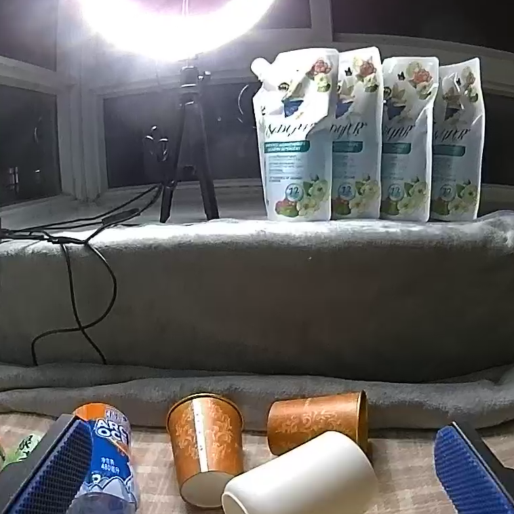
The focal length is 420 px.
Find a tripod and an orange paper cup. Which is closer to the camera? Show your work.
Tripod: pixel (165, 151), depth ≈ 45.7 cm
Orange paper cup: pixel (203, 424), depth ≈ 33.3 cm
Depths: 33.3 < 45.7
Answer: orange paper cup
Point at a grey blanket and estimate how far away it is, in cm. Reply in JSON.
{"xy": [496, 396], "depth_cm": 36.8}
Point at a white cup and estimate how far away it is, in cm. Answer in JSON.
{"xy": [282, 506], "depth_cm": 24.3}
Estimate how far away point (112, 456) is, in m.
0.298
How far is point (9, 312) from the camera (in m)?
0.450
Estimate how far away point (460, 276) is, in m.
0.395
